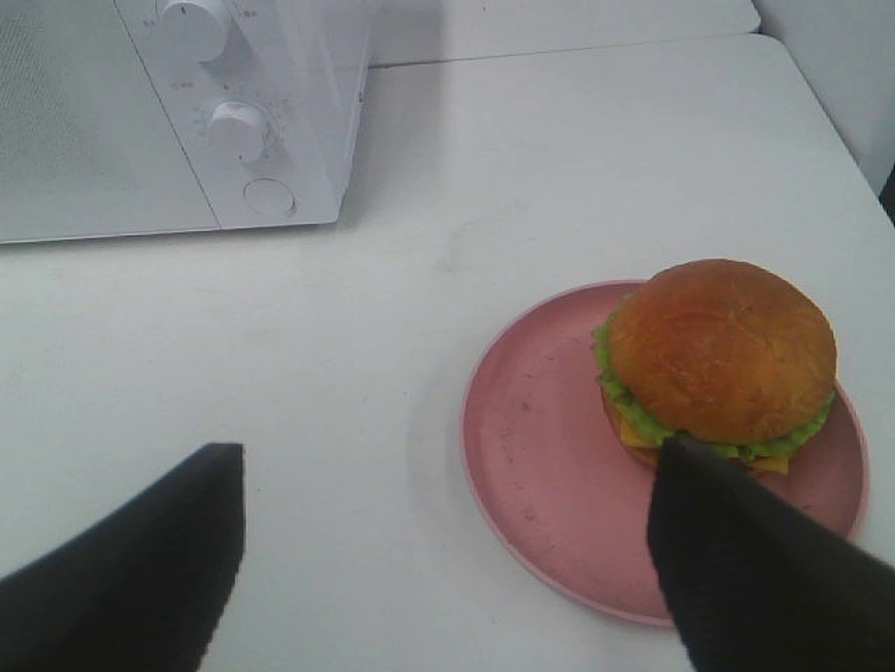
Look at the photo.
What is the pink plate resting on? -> A white surface
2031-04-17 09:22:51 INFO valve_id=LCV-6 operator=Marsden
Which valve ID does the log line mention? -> LCV-6
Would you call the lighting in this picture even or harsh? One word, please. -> Even
For the burger near <722, 345>, what's the left/right correction for the gripper? -> right by 13.0 cm
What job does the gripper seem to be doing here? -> Handling a burger on a plate
